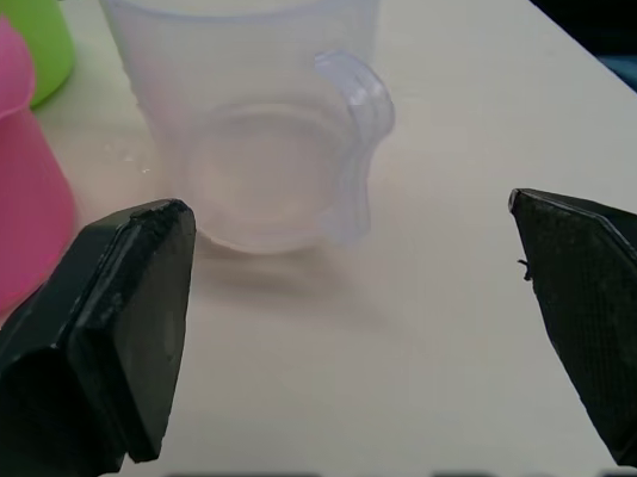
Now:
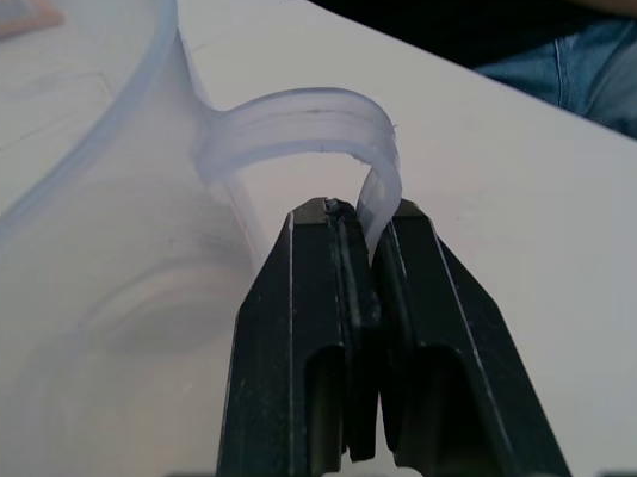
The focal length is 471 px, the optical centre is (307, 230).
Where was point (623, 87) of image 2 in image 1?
out of view
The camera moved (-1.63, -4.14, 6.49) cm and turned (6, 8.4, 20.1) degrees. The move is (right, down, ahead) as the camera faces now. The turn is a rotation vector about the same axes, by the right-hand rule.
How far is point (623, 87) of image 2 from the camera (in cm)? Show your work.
Same point in image 1: out of view, so can't triangulate
Estimated depth ≈ 54.0 cm
